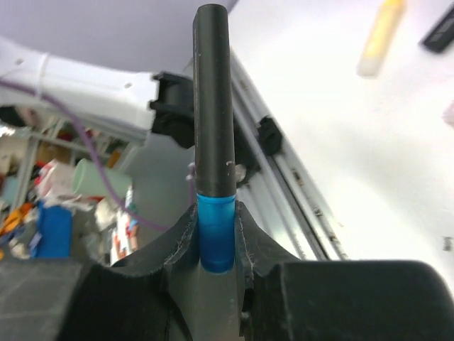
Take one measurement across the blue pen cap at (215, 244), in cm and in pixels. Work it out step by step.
True span ≈ 3.1 cm
Edges: (215, 273), (216, 197)
Span in pixels = √((216 − 215)² + (273 − 197)²) = 76 px
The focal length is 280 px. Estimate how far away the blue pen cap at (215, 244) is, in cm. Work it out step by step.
Distance = focal length × true span / span in pixels = 280 × 3.1 / 76 = 11.4 cm
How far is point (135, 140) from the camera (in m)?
0.742
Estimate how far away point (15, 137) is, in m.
2.104
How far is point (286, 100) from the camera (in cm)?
40.5
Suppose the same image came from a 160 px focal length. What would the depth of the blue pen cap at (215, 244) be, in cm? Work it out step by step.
Distance = focal length × true span / span in pixels = 160 × 3.1 / 76 = 6.5 cm
